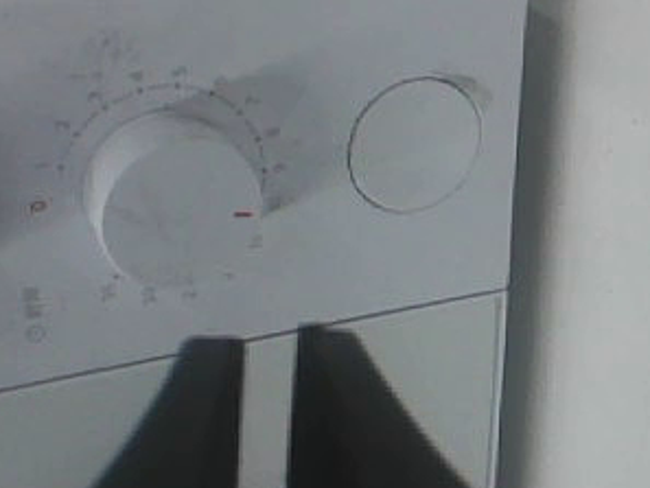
1. What's the additional depth of the spot at <482, 425> compared with the spot at <163, 368>?
4.7 centimeters.
2. how far away is the spot at <640, 82> from the spot at <274, 14>
8.6 centimeters.
3. The spot at <622, 71> or the spot at <68, 1>, which one's closer?
The spot at <68, 1>.
4. How far away from the viewer does the spot at <640, 82> sit?
25.5 centimeters.
5. Give the 3D distance separating the spot at <622, 71> and the spot at <68, 1>.
13.0 centimeters.
6. Report the depth value at the spot at <274, 14>.
23.8 centimeters.
7. Need depth of the spot at <578, 5> from the camera.
27.2 centimeters.
